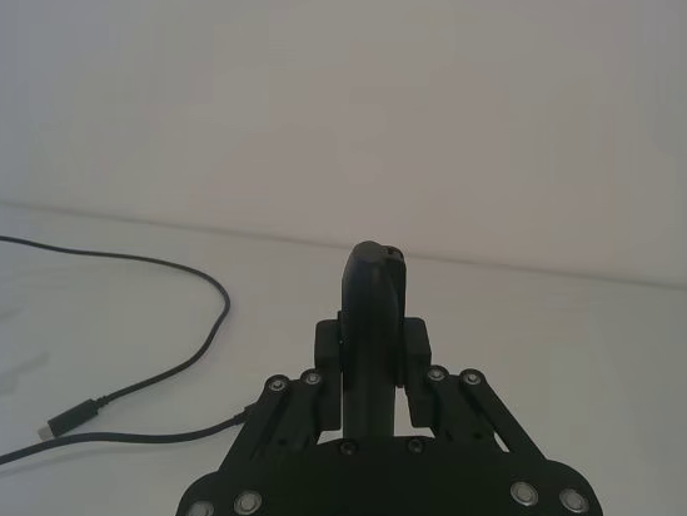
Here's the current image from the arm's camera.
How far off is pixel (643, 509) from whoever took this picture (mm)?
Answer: 245
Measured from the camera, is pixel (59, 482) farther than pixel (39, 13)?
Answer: No
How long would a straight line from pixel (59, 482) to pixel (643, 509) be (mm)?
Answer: 309
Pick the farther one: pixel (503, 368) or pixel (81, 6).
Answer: pixel (81, 6)
